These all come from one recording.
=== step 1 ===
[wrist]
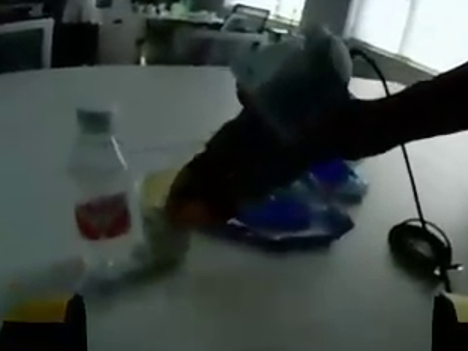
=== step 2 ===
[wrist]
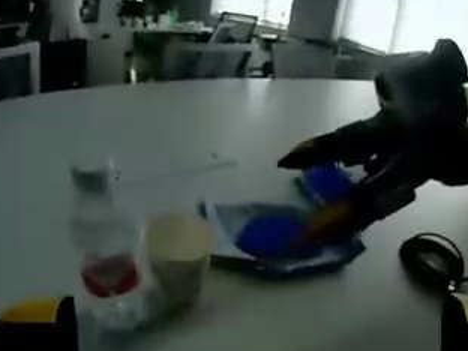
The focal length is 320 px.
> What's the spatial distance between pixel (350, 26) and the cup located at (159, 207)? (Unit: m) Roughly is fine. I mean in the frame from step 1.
2.90 m
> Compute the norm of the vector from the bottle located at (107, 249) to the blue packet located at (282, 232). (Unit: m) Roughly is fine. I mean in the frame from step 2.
0.26 m
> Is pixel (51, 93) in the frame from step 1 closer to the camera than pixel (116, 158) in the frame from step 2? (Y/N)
N
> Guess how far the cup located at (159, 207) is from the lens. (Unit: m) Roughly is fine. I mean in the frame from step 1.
0.31 m
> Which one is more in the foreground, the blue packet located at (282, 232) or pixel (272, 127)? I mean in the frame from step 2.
The blue packet located at (282, 232)
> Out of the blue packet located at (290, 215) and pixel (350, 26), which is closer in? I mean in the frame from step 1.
The blue packet located at (290, 215)
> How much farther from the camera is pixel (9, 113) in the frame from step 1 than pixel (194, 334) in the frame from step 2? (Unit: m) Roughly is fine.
0.29 m
